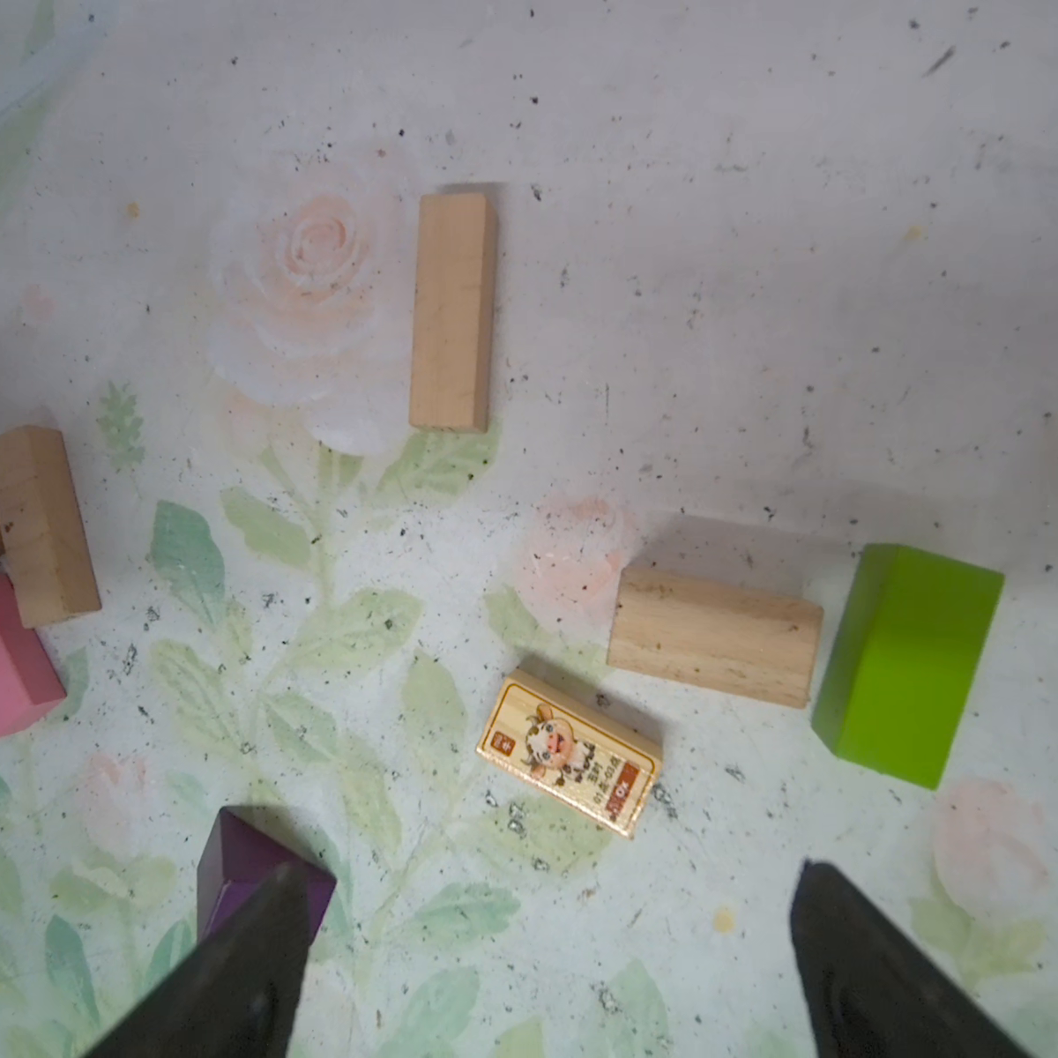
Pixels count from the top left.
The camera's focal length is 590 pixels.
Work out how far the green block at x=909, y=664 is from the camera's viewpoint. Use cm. roughly 16.8 cm
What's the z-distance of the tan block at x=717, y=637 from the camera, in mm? roughly 177 mm
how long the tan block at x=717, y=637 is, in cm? roughly 5.9 cm
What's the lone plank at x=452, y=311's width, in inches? roughly 1.1 in
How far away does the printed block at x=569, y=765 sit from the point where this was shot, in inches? roughly 7.9 in
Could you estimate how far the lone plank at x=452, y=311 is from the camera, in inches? roughly 8.1 in
